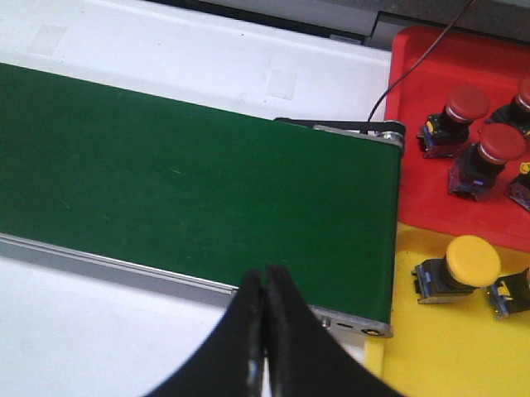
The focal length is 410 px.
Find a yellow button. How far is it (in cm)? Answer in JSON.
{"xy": [471, 260], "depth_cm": 29.3}
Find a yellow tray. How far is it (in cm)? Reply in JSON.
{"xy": [431, 348], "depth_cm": 33.7}
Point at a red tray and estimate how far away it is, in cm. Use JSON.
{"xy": [422, 199], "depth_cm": 39.9}
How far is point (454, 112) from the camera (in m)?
0.363
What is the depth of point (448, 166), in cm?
41.8
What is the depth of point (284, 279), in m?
0.103
